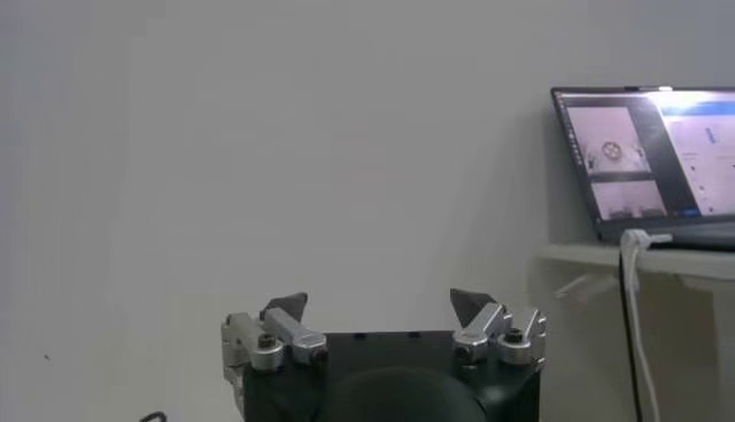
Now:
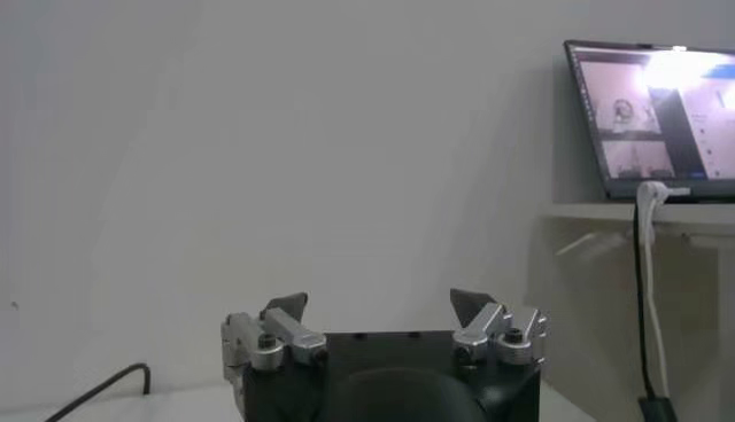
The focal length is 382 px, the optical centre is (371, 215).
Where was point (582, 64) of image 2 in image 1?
[569, 110]
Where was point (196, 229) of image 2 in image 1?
[207, 282]
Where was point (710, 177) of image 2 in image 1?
[703, 213]
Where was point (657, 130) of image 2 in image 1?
[647, 169]
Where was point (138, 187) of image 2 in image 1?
[154, 244]
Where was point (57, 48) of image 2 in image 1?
[85, 124]
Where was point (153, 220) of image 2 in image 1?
[167, 275]
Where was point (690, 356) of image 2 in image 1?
[704, 394]
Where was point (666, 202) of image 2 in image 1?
[650, 248]
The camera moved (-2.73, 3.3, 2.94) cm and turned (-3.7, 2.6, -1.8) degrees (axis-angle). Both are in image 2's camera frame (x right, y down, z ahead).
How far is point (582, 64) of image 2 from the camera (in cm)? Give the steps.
Same point in image 1: (569, 110)
Lens distortion: small
With the camera's turn undone = (569, 110) rotated by (3.7, -2.6, 1.8) degrees = (555, 92)
Disparity in y = 92 - 64 = 28 px
Pixels from centre = 92 - 215 = -123 px
Depth = (focal length * move down - pixels from centre * move ahead) / disparity = (382 * 3.3 - (-123) * 2.94) / 28 = (1260.6 - (-361.62)) / 28 = 1622.22 / 28 = 57.9 cm
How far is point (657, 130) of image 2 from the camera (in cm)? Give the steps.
Same point in image 1: (647, 169)
Lens distortion: small
With the camera's turn undone = (647, 169) rotated by (3.7, -2.6, 1.8) degrees = (625, 154)
Disparity in x = 625 - 657 = -32 px
Pixels from centre = 625 - 371 = 254 px
Depth = (focal length * move right - pixels from centre * move ahead) / disparity = (382 * (-2.73) - 254 * 2.94) / (-32) = (-1042.86 - 746.76) / (-32) = -1789.62 / (-32) = 55.9 cm
